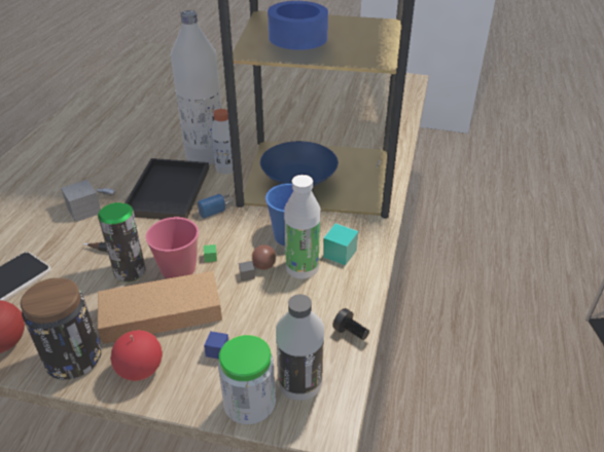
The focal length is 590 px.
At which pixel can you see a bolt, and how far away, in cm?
[349,324], 90.0 cm

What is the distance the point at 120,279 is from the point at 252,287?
0.219m

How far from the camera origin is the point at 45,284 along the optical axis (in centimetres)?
81.6

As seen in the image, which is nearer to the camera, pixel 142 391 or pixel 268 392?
pixel 268 392

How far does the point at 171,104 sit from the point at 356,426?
0.983 m

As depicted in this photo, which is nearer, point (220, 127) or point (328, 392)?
point (328, 392)

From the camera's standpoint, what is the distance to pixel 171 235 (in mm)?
1029

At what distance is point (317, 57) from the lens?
99.2 centimetres

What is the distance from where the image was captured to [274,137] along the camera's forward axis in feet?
4.492

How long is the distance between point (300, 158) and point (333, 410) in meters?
0.609

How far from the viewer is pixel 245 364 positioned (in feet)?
2.438

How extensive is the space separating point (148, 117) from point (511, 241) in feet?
4.542

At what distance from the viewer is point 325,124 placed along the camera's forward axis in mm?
1414

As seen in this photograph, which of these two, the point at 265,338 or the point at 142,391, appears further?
the point at 265,338

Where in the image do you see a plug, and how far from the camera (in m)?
(213, 204), 1.123 m

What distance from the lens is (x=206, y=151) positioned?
1259mm

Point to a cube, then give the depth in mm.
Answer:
(81, 200), 1112 mm

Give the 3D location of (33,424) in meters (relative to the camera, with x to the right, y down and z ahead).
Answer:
(-0.704, 0.523, 1.594)

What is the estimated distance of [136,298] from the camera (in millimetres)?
930

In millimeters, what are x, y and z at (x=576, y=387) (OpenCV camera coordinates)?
(786, 464, 1664)
